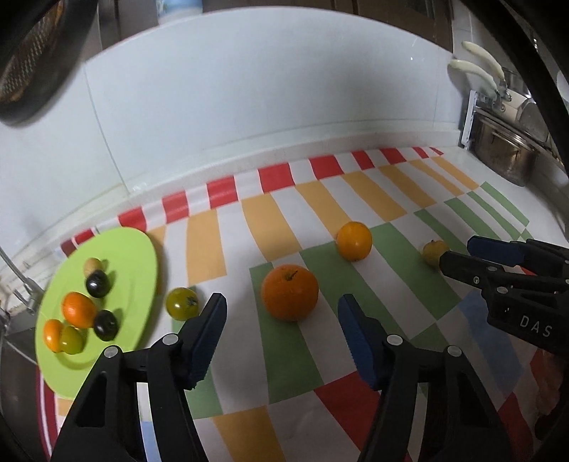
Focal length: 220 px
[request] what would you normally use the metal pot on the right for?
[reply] cooking food
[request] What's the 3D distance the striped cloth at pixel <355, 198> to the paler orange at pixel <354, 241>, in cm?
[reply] 9.7 cm.
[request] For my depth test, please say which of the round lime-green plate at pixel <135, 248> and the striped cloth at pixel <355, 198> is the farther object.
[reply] The striped cloth.
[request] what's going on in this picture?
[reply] black gripper fingers reach over a colourful striped table with small round fruits scattered on it and more on a plate, with a curved white panel behind.
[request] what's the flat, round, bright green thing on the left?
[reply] it's a plate.
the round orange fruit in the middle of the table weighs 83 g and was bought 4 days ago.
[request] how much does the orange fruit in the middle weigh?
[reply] it weighs 83 g.
